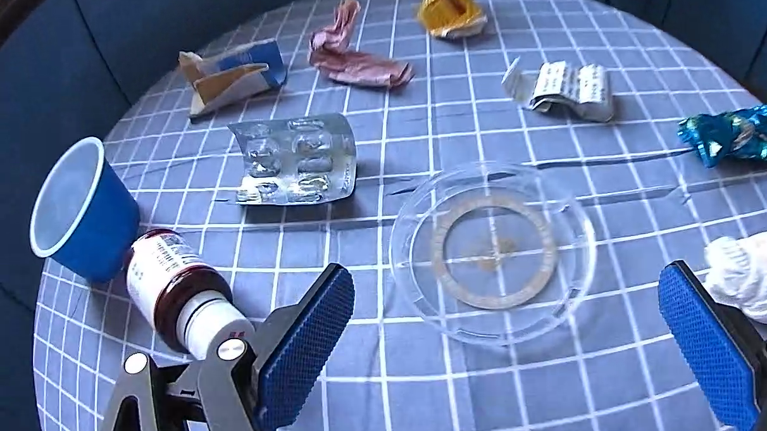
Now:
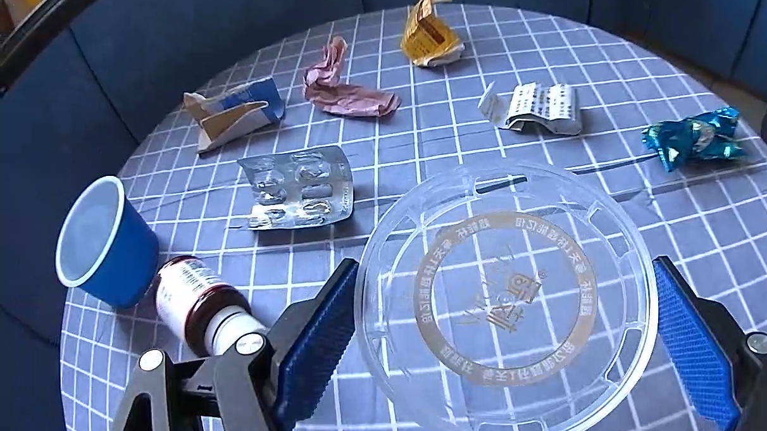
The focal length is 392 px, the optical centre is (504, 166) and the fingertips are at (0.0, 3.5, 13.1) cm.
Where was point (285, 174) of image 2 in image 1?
[280, 144]
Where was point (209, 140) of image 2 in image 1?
[202, 103]
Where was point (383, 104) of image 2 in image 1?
[395, 73]
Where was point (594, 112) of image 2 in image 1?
[625, 99]
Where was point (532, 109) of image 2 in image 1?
[562, 89]
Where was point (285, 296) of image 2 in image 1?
[272, 281]
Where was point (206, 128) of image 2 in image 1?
[200, 90]
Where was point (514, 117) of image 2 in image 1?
[540, 97]
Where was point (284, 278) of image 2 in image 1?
[271, 260]
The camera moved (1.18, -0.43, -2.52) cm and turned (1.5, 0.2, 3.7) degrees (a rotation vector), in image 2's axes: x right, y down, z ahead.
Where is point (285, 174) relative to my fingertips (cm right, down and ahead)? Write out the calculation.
In image 1: (280, 144)
Lens distortion: too large to triangulate
Estimated depth ≈ 21.9 cm
Right of the camera ≈ -13.8 cm
Down from the camera ≈ 0.5 cm
Offset = (right, down, depth) − fingertips = (-13.8, 0.5, 21.9) − (0.0, 3.5, 13.1) = (-13.8, -3.0, 8.8) cm
Would the fingertips close on that exact spot? no
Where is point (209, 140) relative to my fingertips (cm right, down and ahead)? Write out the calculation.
In image 1: (202, 103)
Lens distortion: too large to triangulate
Estimated depth ≈ 24.7 cm
Right of the camera ≈ -23.5 cm
Down from the camera ≈ -2.1 cm
Offset = (right, down, depth) − fingertips = (-23.5, -2.1, 24.7) − (0.0, 3.5, 13.1) = (-23.5, -5.6, 11.6) cm
Would the fingertips close on that exact spot? no
